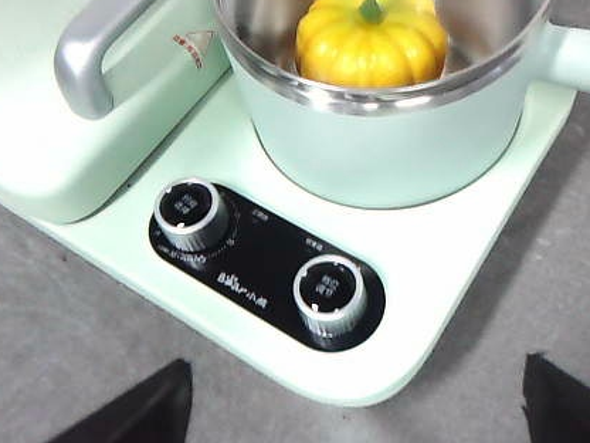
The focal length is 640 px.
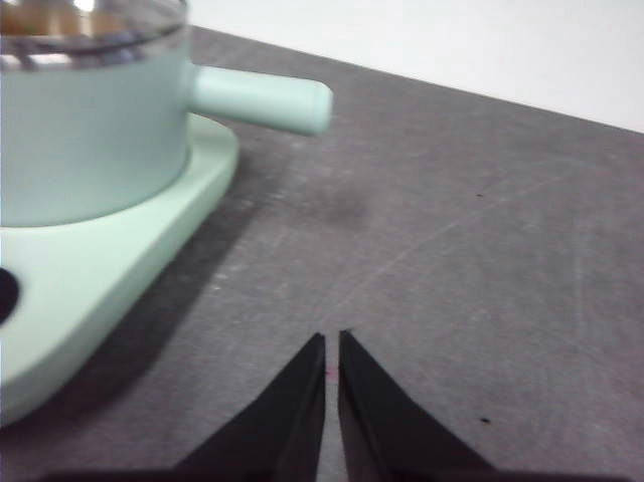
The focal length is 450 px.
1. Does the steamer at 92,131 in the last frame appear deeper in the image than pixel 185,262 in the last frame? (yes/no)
no
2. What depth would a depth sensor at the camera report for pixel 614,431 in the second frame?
Close to 25.8 cm.
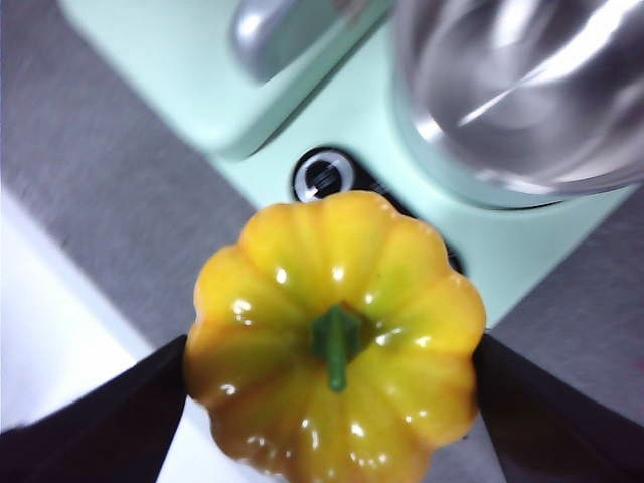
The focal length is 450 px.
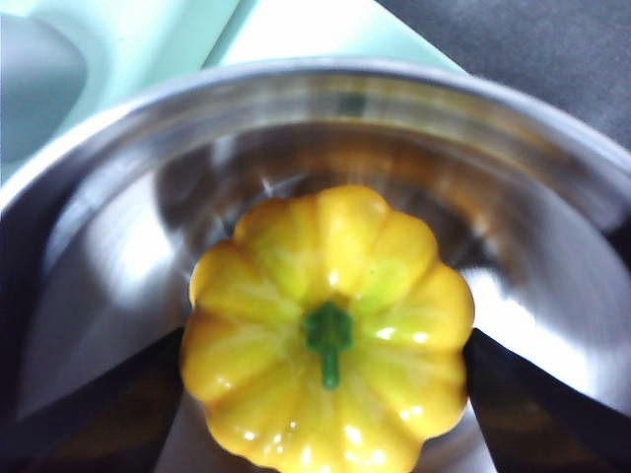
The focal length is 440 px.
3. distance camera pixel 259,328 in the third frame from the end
It's roughly 27.3 cm from the lens.
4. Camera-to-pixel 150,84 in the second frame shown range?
I'd estimate 22.4 cm.
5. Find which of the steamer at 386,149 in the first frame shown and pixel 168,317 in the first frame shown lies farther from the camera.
Pixel 168,317 in the first frame shown is the farther one.
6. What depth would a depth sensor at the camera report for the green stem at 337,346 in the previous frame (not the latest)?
I'd estimate 9.9 cm.
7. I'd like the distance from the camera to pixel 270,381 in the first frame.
Looks like 35.3 cm.
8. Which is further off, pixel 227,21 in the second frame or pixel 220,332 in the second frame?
That's pixel 227,21 in the second frame.
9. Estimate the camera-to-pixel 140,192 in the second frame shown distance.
25.2 cm from the camera.
